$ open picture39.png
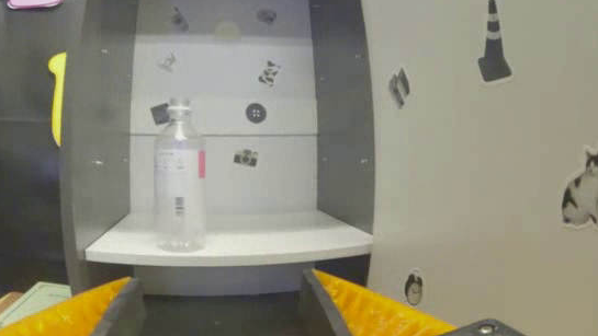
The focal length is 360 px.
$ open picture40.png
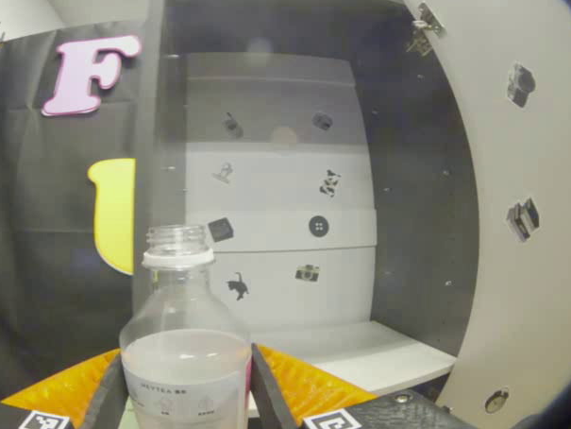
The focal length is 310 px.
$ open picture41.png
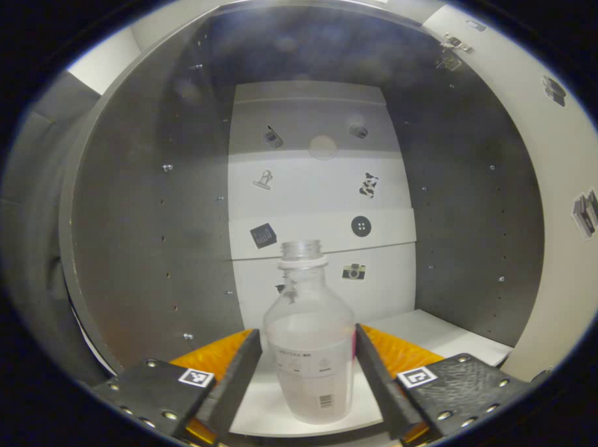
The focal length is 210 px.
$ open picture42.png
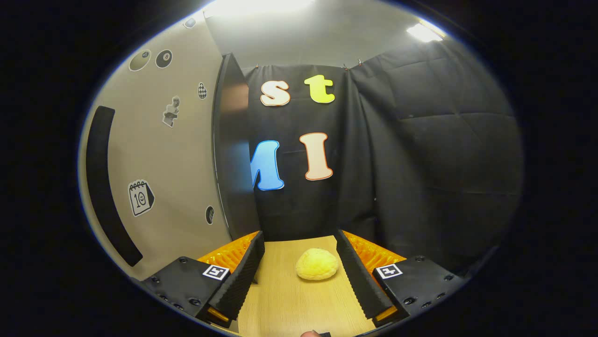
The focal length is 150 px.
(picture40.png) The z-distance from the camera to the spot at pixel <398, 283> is 0.485 m.
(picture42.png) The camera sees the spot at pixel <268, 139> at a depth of 0.803 m.
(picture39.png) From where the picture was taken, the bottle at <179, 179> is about 0.370 m away.
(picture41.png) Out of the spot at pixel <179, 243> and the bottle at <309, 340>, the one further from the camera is the spot at pixel <179, 243>.
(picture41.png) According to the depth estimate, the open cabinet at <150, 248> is 0.116 m from the camera.
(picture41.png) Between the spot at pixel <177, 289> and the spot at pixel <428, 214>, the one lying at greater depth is the spot at pixel <428, 214>.
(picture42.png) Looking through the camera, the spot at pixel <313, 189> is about 0.837 m away.
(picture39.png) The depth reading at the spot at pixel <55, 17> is 0.658 m.
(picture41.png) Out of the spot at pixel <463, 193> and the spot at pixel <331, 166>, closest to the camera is the spot at pixel <463, 193>.
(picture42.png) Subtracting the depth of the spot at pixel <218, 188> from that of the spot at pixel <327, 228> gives 0.531 m.
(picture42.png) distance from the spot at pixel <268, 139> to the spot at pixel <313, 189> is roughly 0.414 m
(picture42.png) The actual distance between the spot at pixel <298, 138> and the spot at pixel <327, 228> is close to 0.634 m.
